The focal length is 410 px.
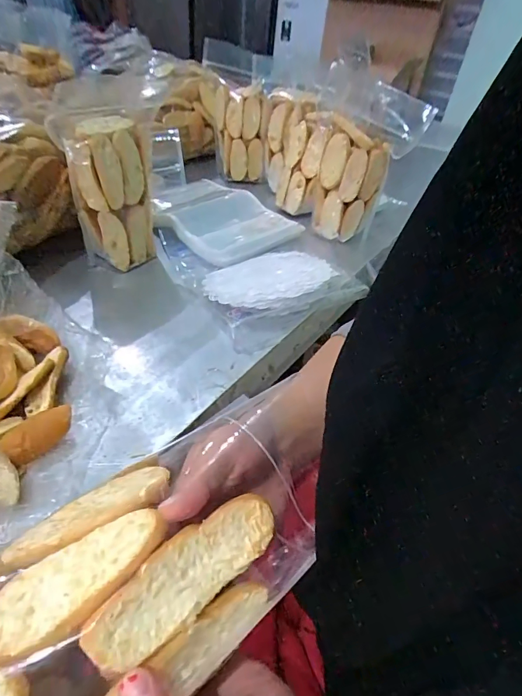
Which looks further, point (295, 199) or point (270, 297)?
point (295, 199)

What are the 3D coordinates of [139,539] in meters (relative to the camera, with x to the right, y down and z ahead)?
(-0.059, 0.093, 0.196)

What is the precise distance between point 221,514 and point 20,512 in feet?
0.764

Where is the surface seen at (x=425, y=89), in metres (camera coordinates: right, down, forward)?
(0.571, -0.896, 1.416)

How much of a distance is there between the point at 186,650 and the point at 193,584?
0.095 feet

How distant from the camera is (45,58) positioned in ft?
2.620

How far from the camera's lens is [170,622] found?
184mm

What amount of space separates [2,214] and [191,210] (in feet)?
1.378

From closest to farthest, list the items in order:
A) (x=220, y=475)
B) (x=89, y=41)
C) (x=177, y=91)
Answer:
(x=220, y=475) < (x=177, y=91) < (x=89, y=41)

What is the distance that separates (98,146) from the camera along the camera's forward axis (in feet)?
1.755

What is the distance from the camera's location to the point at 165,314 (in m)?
0.581

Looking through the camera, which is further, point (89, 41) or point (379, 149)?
point (89, 41)

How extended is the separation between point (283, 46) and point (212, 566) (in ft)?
9.163

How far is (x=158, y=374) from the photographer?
0.493 meters

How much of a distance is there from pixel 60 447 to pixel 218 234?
1.499 ft

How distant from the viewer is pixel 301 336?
0.604 m

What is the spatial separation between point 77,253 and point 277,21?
2.360m

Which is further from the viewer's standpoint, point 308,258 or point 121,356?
point 308,258

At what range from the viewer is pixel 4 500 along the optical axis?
347mm

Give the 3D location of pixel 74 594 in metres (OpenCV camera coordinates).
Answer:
(-0.083, 0.110, 0.179)

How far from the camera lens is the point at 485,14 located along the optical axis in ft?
4.539

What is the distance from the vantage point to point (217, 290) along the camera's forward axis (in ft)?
1.962

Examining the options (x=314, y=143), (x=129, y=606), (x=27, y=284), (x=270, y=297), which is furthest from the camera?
(x=314, y=143)
